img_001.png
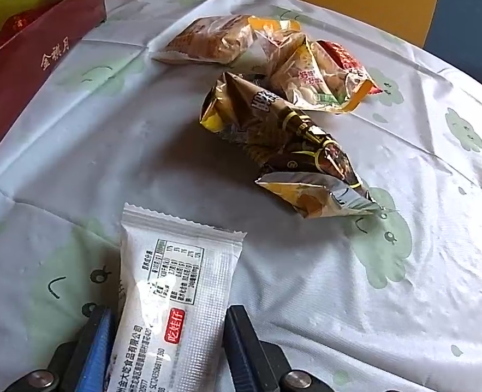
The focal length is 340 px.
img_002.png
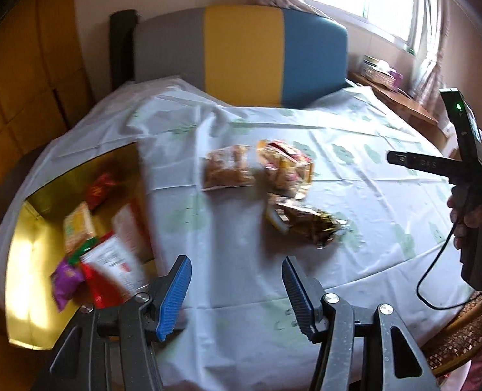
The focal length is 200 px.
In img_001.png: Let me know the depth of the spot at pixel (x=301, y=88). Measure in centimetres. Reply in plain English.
The z-distance from the camera to the spot at pixel (x=301, y=88) is 20.1 cm.
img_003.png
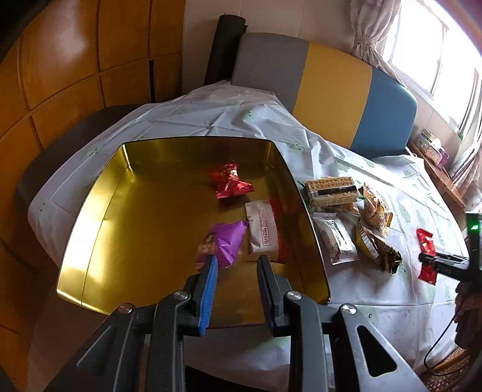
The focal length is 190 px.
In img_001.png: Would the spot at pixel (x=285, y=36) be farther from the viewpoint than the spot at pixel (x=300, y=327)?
Yes.
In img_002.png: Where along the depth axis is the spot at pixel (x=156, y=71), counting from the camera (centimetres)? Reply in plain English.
The z-distance from the camera to the spot at pixel (x=156, y=71) is 78.0 cm.
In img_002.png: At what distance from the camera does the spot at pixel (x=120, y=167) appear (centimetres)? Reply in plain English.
The spot at pixel (x=120, y=167) sits 28.9 cm from the camera.
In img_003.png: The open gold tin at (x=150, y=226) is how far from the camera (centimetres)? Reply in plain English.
The open gold tin at (x=150, y=226) sits 22.9 cm from the camera.
